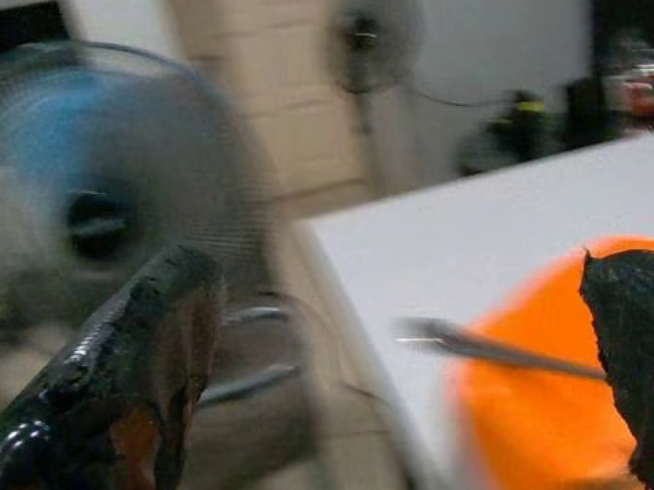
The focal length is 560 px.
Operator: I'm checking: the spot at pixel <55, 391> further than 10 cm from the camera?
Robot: nope
